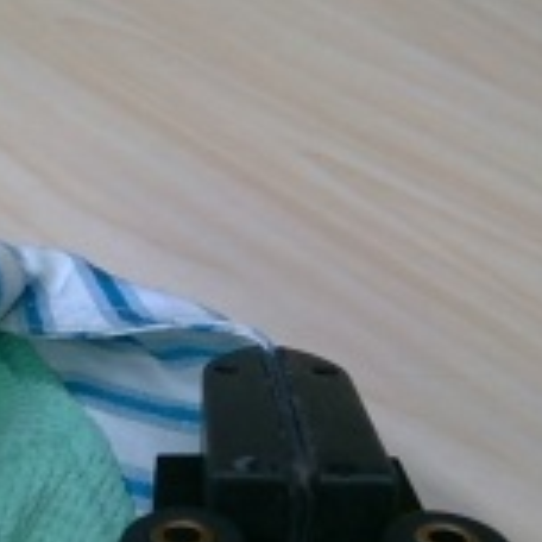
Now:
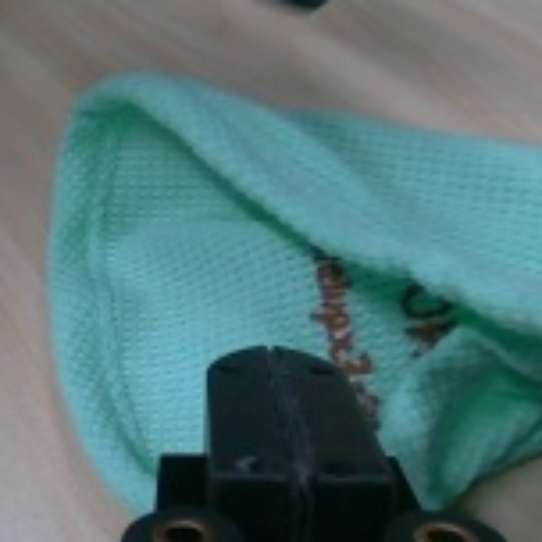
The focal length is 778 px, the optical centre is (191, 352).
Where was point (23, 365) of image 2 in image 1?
out of view
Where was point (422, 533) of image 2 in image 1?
on the gripper
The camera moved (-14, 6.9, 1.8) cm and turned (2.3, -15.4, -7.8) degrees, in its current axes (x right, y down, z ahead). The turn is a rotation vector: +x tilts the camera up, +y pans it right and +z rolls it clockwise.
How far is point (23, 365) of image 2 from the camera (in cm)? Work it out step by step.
Match in image 1: out of view, so can't triangulate
Depth by eye ≈ 17.5 cm
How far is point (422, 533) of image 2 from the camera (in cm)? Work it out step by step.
Match in image 1: it moves with the camera, so can't triangulate
Depth by eye ≈ 6.8 cm
